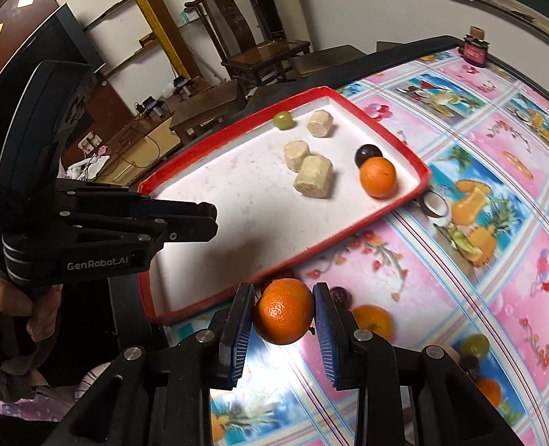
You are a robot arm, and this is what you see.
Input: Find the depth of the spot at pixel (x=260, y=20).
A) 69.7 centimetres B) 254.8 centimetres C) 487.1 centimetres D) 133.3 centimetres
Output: D) 133.3 centimetres
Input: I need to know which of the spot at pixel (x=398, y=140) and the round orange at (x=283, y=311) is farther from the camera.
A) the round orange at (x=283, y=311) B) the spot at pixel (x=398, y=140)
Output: B) the spot at pixel (x=398, y=140)
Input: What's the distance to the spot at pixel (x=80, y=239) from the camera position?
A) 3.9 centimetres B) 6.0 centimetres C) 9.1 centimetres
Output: C) 9.1 centimetres
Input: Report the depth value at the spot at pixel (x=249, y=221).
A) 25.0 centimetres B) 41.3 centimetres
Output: A) 25.0 centimetres
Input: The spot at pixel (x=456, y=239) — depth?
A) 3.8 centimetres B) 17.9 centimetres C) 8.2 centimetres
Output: B) 17.9 centimetres
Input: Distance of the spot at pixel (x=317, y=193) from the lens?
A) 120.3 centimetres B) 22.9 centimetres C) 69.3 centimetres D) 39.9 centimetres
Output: B) 22.9 centimetres
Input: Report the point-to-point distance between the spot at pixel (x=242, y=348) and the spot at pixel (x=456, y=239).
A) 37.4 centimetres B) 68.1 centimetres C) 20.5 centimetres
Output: C) 20.5 centimetres
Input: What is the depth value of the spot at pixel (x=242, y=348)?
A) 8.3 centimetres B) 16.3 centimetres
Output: A) 8.3 centimetres
